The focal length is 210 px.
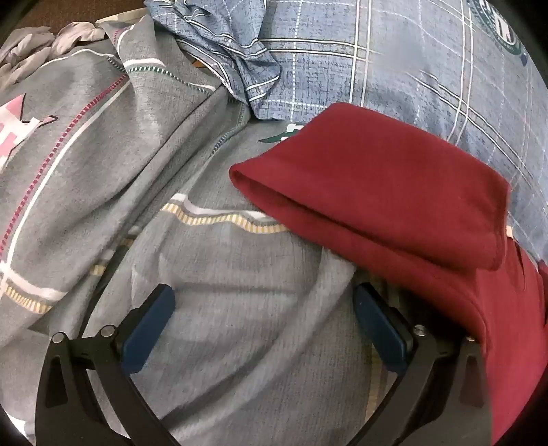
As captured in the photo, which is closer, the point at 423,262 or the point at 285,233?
the point at 423,262

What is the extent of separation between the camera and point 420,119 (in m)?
0.175

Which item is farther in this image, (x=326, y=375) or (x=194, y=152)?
(x=194, y=152)

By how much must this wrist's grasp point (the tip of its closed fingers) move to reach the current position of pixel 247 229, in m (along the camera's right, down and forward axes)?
(-0.010, -0.032, 0.001)

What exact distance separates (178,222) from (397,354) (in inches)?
5.43

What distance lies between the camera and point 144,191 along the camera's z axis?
11.8 centimetres

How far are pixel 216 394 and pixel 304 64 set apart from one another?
0.299 meters

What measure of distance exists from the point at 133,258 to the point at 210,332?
0.062m

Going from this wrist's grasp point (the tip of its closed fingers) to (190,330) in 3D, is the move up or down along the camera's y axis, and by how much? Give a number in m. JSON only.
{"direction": "down", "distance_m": 0.018}

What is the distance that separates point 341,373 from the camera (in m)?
0.078

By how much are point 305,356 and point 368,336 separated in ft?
0.106

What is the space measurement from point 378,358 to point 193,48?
31.4 cm

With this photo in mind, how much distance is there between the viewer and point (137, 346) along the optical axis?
6.2 centimetres

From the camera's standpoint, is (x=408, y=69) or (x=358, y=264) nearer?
(x=358, y=264)

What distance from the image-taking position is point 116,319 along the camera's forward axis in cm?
8.3

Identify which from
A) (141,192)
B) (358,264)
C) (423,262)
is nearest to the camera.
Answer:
(423,262)

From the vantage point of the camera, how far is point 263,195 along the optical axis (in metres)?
0.141

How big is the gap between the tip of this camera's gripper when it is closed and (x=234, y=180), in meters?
0.077

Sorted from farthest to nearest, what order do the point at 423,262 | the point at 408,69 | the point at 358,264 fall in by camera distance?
the point at 408,69, the point at 358,264, the point at 423,262

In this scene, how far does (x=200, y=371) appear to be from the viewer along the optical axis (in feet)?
0.248

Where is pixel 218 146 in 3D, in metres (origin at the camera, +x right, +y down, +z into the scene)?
(-0.041, -0.069, 0.176)

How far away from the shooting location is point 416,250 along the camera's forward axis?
76mm

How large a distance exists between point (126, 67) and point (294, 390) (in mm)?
247

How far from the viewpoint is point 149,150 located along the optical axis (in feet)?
0.407

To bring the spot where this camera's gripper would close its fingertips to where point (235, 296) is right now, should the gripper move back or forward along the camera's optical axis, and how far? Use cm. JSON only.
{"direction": "back", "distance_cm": 2.6}

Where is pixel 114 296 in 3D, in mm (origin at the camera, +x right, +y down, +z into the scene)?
(-82, 40, 89)

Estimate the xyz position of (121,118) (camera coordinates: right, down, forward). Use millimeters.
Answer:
(-107, -79, 117)
